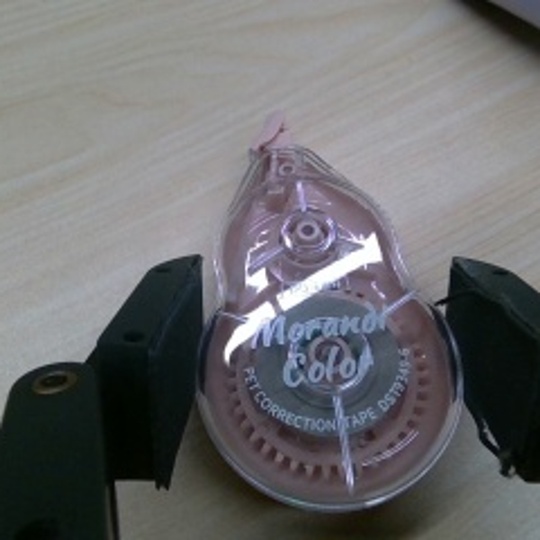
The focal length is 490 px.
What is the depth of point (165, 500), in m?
0.101
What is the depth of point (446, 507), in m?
0.101
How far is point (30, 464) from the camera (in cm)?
5.3
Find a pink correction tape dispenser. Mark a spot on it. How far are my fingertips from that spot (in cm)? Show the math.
Where the fingertips would meet: pixel (327, 302), depth: about 11.4 cm
Pink correction tape dispenser: pixel (329, 392), depth: about 8.1 cm
Forward = object depth - fingertip depth = 8.1 - 11.4 = -3.3 cm
Right of the fingertips: about -0.2 cm
Down from the fingertips: about 1.3 cm
Total distance = sqrt(forward^2 + right^2 + down^2) = sqrt((-3.3)^2 + (-0.2)^2 + 1.3^2) = 3.6 cm
